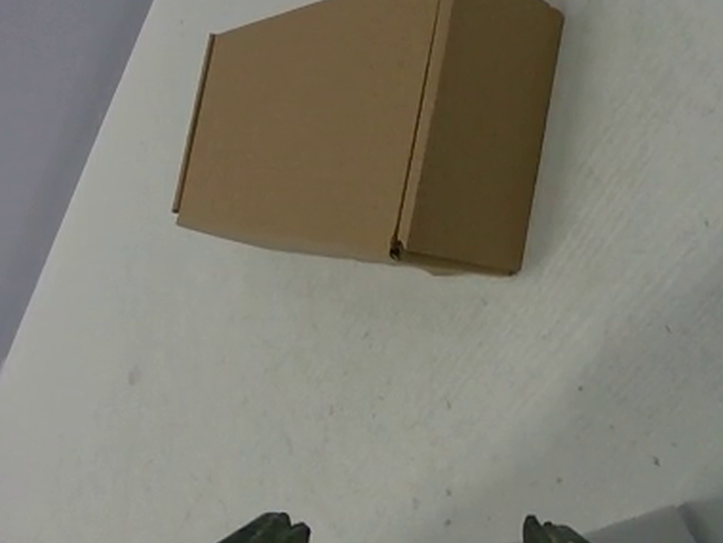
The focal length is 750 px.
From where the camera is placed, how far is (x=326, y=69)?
26.7 centimetres

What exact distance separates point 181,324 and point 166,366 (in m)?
0.029

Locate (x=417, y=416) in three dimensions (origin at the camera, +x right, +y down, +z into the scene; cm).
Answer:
(2.1, 5.2, 27.5)

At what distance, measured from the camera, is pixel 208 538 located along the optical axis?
38.8 centimetres

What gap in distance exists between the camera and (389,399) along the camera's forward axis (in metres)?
0.290

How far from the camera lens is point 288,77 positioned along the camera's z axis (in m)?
0.290

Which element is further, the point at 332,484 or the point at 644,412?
the point at 332,484

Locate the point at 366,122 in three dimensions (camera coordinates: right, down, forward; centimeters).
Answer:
(0.2, -4.8, 24.1)

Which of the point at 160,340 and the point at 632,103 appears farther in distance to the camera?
the point at 160,340

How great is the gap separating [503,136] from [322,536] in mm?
179

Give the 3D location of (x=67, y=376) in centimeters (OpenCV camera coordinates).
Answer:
(-23.3, 8.3, 62.0)

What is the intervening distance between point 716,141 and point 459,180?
73 millimetres

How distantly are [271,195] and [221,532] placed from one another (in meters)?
0.185

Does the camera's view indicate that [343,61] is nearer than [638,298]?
No

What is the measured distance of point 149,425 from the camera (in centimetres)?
47.4

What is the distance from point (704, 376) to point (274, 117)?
0.183 metres

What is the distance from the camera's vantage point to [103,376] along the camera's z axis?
0.555 meters

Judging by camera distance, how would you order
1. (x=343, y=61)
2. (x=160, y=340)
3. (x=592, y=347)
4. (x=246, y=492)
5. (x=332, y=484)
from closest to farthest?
1. (x=592, y=347)
2. (x=343, y=61)
3. (x=332, y=484)
4. (x=246, y=492)
5. (x=160, y=340)

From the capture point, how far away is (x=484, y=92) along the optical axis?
0.224m

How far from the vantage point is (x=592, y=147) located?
0.746ft

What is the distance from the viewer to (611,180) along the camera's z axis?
21.9 centimetres

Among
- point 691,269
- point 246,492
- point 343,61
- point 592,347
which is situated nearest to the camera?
point 691,269

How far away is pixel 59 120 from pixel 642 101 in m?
0.619
